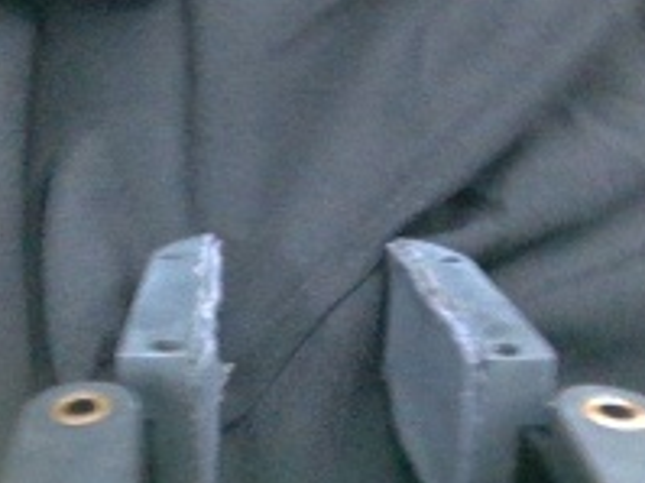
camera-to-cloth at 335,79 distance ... 13.9 centimetres
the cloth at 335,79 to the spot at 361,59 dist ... 0.7 centimetres
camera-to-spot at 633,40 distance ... 15.7 centimetres
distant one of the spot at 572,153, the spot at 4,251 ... The spot at 572,153
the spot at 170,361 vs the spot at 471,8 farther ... The spot at 471,8
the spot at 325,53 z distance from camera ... 13.9 centimetres
